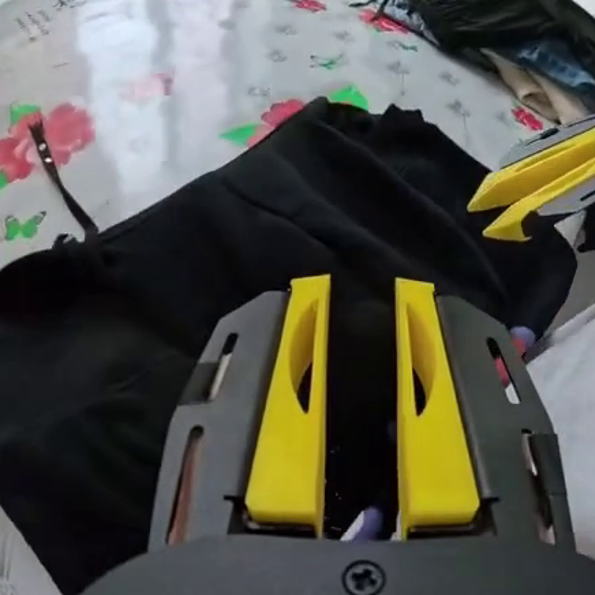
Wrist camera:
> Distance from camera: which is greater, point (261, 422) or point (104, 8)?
point (104, 8)
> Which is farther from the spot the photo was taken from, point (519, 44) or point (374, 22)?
point (374, 22)
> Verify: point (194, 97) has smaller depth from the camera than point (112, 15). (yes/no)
yes
